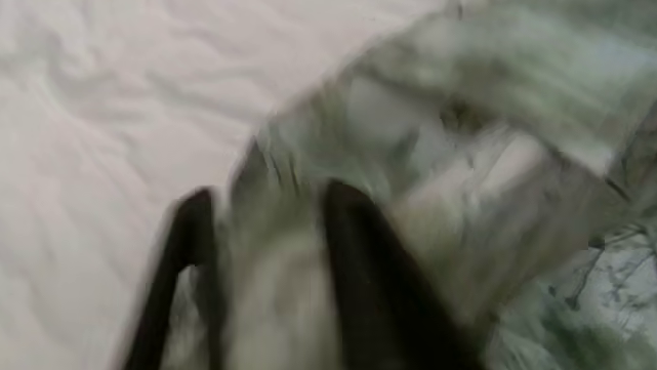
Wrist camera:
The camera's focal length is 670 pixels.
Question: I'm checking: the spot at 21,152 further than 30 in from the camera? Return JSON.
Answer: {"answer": false}

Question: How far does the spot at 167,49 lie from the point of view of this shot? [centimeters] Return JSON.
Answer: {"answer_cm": 57.5}

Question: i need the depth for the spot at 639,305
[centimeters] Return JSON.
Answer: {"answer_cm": 43.7}

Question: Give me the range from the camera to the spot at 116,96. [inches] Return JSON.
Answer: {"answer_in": 21.6}

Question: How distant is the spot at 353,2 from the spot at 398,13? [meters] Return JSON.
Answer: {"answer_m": 0.040}

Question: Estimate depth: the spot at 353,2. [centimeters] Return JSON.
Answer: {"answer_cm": 59.0}

